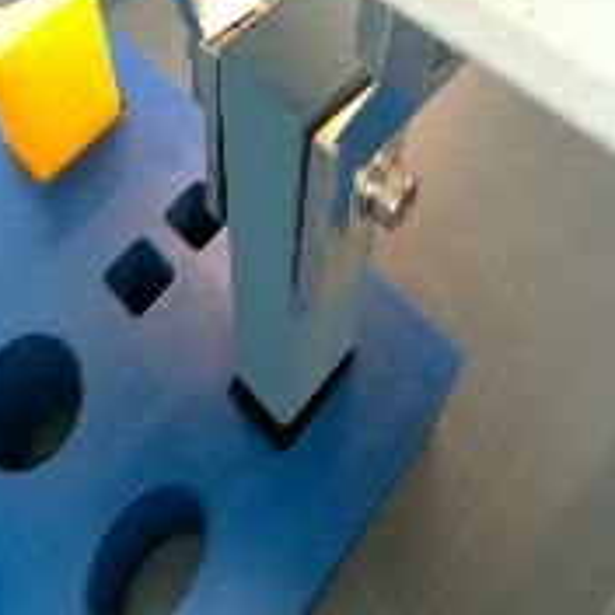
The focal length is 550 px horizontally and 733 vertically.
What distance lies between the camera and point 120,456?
186 mm

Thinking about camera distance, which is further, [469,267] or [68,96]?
[469,267]

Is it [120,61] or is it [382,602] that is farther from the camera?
[120,61]

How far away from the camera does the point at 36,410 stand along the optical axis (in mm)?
230

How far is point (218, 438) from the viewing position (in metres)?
0.192

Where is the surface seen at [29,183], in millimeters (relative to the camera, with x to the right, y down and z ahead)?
(-124, -42, 234)

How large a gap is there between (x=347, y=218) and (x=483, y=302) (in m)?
0.167

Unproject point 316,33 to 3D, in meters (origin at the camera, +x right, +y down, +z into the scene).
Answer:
(0.002, -0.048, 0.131)

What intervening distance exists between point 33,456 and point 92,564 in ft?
0.264

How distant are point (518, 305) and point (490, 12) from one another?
0.739 feet

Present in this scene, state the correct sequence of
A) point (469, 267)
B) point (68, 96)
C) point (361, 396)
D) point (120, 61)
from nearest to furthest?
point (361, 396), point (68, 96), point (120, 61), point (469, 267)

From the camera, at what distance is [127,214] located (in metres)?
0.230

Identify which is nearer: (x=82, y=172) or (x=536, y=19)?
(x=536, y=19)

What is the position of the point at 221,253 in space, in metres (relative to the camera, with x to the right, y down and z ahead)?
(-0.035, -0.017, 0.224)

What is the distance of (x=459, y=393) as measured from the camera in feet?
0.858

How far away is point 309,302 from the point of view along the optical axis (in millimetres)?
152

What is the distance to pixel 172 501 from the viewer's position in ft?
0.640

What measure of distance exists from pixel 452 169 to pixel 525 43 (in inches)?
9.95

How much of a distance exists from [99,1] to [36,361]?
23.2cm

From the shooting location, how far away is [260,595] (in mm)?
171

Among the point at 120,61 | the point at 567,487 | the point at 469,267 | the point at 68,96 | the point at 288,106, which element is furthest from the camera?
the point at 469,267

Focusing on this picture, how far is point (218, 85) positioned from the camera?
5.22 inches

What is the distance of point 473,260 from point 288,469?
15.1 cm
